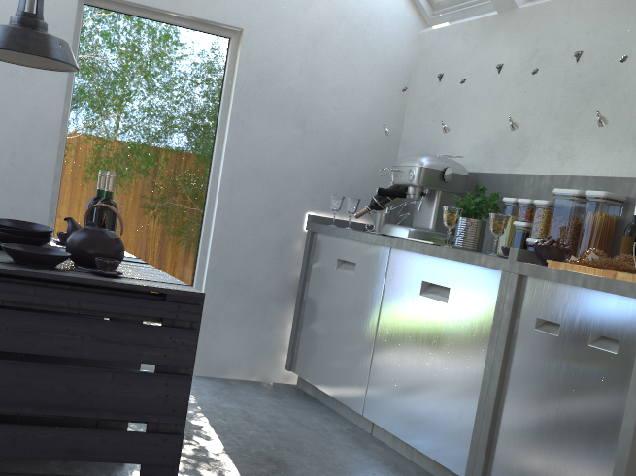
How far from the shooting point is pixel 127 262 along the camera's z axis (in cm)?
337

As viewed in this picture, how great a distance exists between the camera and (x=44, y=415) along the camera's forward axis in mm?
2556

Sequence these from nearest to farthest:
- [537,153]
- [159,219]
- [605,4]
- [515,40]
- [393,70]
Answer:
[605,4]
[537,153]
[515,40]
[159,219]
[393,70]

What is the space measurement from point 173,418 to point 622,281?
1.59 m

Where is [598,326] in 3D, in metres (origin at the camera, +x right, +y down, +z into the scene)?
(0.98, 0.31, 3.09)

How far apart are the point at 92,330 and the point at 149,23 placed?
9.30ft

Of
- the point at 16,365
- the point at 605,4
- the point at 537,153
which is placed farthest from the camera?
the point at 537,153

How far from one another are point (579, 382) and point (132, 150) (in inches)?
115

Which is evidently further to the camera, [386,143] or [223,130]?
[386,143]

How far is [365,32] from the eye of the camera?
544 centimetres

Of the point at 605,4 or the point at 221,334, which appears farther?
the point at 221,334

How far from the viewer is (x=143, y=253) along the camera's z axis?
505 cm

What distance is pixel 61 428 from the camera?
256 cm

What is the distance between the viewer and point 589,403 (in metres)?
3.07

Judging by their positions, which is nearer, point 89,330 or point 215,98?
point 89,330

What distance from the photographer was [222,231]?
5.16m

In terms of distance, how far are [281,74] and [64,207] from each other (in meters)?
1.55

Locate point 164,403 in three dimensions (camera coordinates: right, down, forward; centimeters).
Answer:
(-50, 54, 269)

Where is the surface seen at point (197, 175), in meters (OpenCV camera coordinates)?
(-0.73, -0.38, 5.15)

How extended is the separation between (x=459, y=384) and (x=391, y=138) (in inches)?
88.1

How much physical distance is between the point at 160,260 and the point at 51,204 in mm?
731

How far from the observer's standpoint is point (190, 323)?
2715 millimetres

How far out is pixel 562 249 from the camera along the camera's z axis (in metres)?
3.41
